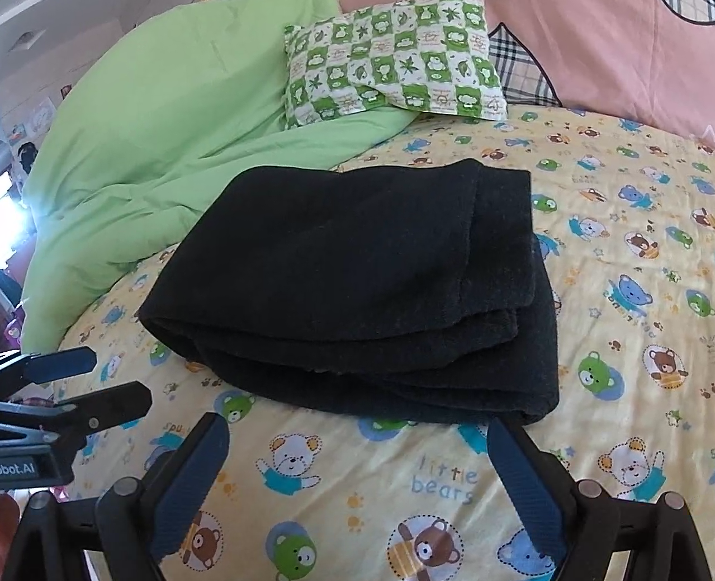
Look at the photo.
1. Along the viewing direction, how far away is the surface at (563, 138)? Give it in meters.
0.334
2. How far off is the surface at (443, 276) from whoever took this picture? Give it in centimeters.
14.4
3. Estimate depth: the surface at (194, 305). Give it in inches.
7.0
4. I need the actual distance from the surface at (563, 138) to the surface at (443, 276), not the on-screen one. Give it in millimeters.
339
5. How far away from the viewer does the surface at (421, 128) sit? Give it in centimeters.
48.1
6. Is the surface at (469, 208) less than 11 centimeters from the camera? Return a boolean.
False
